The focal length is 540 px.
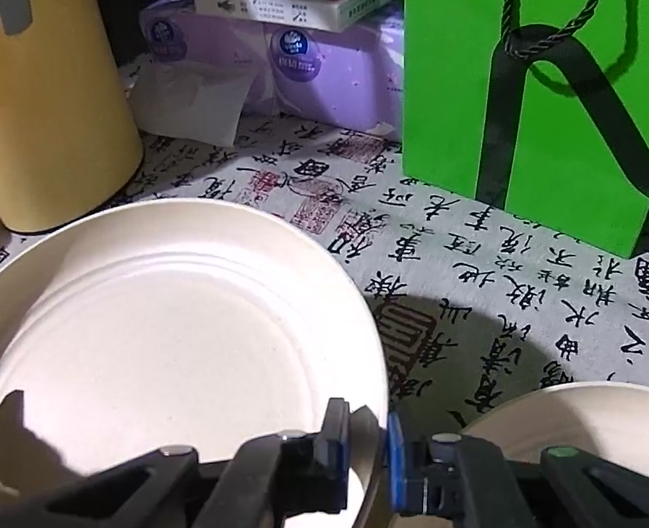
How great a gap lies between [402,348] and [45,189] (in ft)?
0.931

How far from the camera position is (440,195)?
370mm

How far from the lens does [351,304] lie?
0.555 feet

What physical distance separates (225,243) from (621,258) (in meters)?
0.254

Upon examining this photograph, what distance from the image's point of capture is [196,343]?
19.5 cm

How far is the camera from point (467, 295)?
0.302 m

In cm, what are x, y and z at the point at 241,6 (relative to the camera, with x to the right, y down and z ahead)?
(-6.5, -19.3, 36.8)

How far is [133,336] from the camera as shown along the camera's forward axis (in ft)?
0.662

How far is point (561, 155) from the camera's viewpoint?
11.78 inches

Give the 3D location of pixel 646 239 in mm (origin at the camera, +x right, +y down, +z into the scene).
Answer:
(218, -18, 318)

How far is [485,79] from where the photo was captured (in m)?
0.300

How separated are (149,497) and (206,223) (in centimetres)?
15.1

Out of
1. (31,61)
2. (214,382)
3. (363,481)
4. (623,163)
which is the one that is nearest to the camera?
(363,481)

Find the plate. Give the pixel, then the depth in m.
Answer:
(163, 314), 0.205 m

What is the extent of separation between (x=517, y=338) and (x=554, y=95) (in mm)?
141

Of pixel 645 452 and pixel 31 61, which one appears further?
pixel 31 61

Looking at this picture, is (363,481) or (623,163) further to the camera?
(623,163)

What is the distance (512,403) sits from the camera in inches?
8.78
